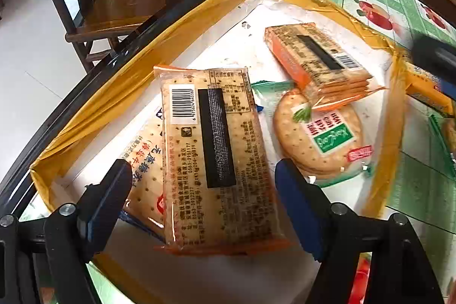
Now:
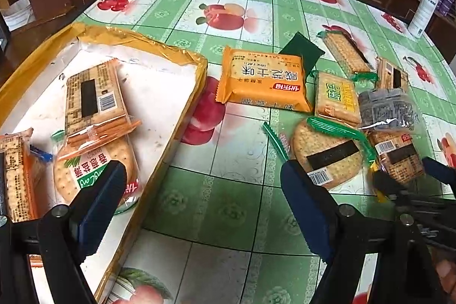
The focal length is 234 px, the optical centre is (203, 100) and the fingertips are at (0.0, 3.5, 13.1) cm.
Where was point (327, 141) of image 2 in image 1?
out of view
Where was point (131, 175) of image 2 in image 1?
[361, 140]
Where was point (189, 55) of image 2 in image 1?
[386, 41]
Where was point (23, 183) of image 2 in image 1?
[257, 133]
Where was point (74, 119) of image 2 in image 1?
[320, 69]
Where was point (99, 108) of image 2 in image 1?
[343, 65]
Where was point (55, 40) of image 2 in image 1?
out of view
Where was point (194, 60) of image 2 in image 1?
[389, 47]
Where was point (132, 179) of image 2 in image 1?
[363, 144]
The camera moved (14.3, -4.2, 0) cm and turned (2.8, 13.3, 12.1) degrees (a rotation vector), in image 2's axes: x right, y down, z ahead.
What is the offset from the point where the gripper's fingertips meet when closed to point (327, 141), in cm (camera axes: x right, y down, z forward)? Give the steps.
Match in image 1: out of view, so can't triangulate
Depth by eye ≈ 18.9 cm
Right of the camera ≈ 11.4 cm
Down from the camera ≈ 3.8 cm
Offset = (right, down, depth) − fingertips = (11.4, 3.8, 18.9) − (0.0, 3.5, 13.1) = (11.4, 0.3, 5.8) cm
Between the fingers? no
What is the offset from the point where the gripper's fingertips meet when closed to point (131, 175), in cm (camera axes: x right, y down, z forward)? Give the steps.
Match in image 1: (361, 140)
Lens distortion: too large to triangulate
Depth by eye ≈ 16.7 cm
Right of the camera ≈ -5.5 cm
Down from the camera ≈ 5.8 cm
Offset = (right, down, depth) − fingertips = (-5.5, 5.8, 16.7) − (0.0, 3.5, 13.1) = (-5.5, 2.3, 3.6) cm
Between the fingers? no
